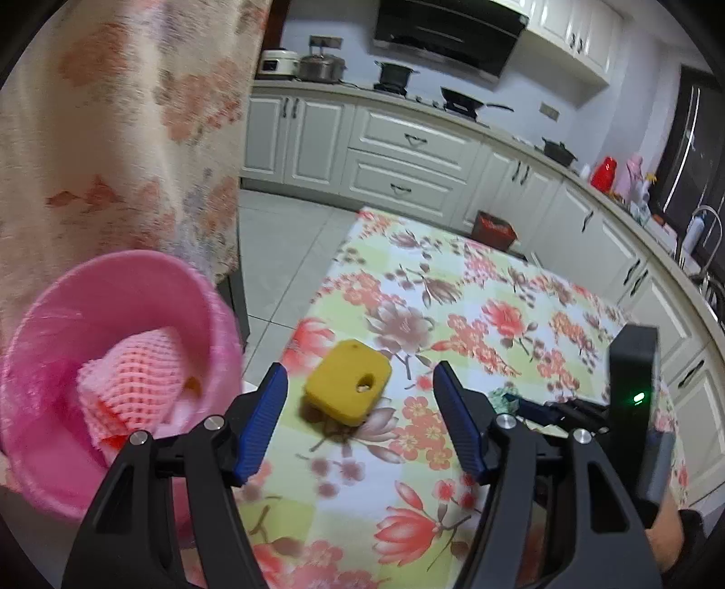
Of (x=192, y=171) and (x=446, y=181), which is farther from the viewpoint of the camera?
(x=446, y=181)

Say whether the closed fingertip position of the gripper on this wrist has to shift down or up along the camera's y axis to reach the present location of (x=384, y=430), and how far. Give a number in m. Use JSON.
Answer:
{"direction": "down", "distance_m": 0.077}

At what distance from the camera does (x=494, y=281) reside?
41.5 centimetres

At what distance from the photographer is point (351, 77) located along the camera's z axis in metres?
1.554

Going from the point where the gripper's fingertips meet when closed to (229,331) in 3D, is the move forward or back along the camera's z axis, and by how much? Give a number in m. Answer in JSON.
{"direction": "forward", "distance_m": 0.040}

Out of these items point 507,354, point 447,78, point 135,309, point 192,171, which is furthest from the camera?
point 447,78

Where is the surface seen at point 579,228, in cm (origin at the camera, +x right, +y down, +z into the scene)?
(116.7, -37.5, 111.8)

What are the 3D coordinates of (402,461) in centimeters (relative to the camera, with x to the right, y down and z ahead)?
(3.4, 13.3, 19.9)

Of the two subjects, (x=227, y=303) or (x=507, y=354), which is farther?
(x=227, y=303)

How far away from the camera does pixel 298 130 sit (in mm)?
1427

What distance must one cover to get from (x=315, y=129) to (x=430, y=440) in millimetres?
1672

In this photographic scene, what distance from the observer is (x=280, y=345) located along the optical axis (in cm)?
96.6

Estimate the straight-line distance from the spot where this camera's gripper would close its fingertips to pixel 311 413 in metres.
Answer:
0.112

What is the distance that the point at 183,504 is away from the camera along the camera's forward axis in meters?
0.105

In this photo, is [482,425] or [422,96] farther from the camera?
[422,96]

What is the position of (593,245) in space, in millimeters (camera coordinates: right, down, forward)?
(1139, -258, 999)

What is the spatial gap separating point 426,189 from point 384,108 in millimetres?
551

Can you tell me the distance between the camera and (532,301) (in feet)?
1.320

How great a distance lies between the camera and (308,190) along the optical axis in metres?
1.703

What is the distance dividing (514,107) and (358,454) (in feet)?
7.523

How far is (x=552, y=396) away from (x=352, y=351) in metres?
0.255

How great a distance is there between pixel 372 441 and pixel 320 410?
0.168 ft

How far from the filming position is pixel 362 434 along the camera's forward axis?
21.1cm

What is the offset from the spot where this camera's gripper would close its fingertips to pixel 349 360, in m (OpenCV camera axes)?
(-0.009, 0.016, 0.097)

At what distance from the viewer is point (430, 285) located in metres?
0.370

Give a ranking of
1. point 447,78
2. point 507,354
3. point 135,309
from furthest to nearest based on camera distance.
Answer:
point 447,78, point 507,354, point 135,309

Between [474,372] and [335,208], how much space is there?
1.652m
